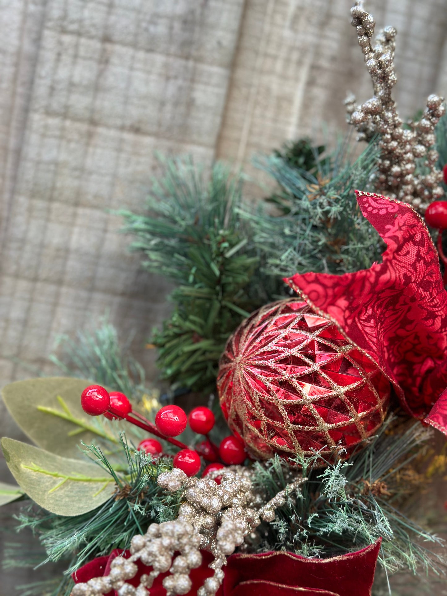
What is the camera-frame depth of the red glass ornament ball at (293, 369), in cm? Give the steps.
Edges: (217, 384), (390, 384)
Actual size across the view ≈ 12.6 cm
Size in pixels = 390 - 217 = 173 px
Focal length ≈ 460 px
Depth = focal length · actual size / size in pixels = 460 · 12.6 / 173 = 33.5 cm
